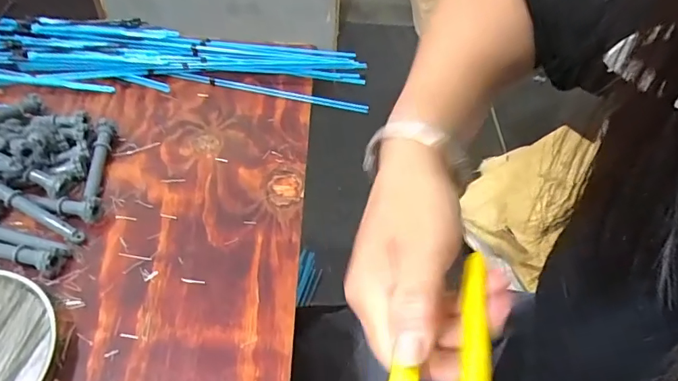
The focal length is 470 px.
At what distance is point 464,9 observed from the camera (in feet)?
1.021

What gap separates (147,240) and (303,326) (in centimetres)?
20.2

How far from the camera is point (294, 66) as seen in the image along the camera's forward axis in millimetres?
544

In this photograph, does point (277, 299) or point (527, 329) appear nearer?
point (527, 329)

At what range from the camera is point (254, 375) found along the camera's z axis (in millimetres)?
316

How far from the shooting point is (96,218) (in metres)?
0.400

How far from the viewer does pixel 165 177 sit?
17.34 inches

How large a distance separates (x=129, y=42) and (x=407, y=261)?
1.522 ft

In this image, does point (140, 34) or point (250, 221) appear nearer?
point (250, 221)

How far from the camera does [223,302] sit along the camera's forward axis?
352 mm

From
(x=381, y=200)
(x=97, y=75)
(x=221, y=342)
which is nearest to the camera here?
(x=381, y=200)

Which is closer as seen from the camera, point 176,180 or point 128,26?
point 176,180

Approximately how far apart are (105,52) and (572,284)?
20.70 inches

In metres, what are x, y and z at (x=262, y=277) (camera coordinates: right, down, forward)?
(-0.060, 0.069, 0.371)

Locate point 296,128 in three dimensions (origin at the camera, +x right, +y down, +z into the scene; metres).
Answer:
(-0.044, -0.064, 0.487)

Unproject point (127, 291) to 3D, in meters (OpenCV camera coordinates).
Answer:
(-0.159, 0.076, 0.355)

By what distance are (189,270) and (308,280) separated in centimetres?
85.8

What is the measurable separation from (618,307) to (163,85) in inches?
19.05

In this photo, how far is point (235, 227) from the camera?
0.400 metres

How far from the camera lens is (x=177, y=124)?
0.487 meters

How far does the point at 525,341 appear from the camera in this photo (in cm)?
24.0

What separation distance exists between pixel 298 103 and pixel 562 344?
0.381 metres

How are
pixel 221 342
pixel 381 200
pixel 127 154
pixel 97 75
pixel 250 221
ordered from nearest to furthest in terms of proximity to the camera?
pixel 381 200, pixel 221 342, pixel 250 221, pixel 127 154, pixel 97 75
